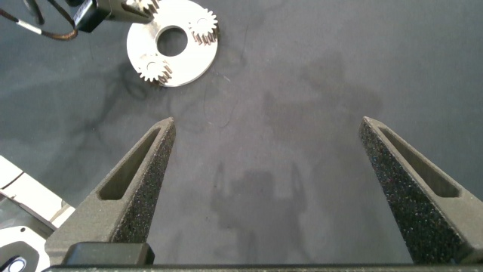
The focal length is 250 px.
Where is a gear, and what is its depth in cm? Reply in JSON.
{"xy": [204, 25], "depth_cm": 35.5}
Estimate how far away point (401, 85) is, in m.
0.35
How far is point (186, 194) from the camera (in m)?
0.35
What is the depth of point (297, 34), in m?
0.37
